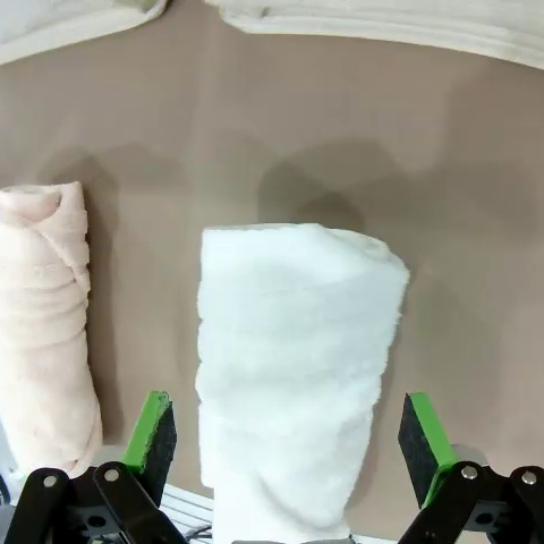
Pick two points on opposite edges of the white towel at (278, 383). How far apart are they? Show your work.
Actual size ≈ 7.7 cm
Edges: (196, 382), (381, 385)
Size in pixels = sqrt((381 - 196)^2 + (385 - 382)^2) = 185 px
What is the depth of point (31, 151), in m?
0.235
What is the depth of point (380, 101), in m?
0.175
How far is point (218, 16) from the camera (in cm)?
17.9
